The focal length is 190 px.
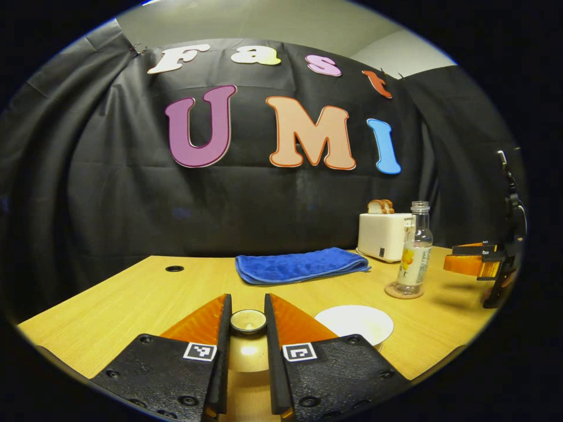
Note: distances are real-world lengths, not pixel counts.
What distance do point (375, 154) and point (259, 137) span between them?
461 mm

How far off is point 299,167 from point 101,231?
691 mm

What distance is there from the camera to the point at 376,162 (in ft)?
2.182

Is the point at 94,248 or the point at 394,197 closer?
the point at 94,248

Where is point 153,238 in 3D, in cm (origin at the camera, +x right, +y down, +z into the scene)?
(-43.6, 11.0, 52.9)

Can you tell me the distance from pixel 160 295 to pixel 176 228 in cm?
34.9

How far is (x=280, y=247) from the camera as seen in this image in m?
0.641

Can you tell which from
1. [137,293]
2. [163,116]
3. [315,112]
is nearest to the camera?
[137,293]

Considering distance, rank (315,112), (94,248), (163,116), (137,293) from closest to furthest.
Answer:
(137,293) → (94,248) → (163,116) → (315,112)

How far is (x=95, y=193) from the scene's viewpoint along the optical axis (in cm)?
34.5

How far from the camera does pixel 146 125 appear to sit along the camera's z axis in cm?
47.5

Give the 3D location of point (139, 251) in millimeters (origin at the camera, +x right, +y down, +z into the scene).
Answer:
(-481, 161, 494)

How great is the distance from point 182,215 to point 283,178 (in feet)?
1.221

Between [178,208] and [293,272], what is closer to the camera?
[293,272]

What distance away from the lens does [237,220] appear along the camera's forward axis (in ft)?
2.001

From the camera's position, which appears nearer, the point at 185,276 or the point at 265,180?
the point at 185,276

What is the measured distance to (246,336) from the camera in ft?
0.295

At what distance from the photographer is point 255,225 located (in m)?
0.622

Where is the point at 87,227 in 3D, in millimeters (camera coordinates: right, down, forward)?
(-547, 53, 316)

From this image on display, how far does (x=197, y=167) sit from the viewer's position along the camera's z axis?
0.561 m

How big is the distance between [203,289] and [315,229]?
0.437m

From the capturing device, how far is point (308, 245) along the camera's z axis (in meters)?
0.654

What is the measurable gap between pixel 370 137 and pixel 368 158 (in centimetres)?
11.4
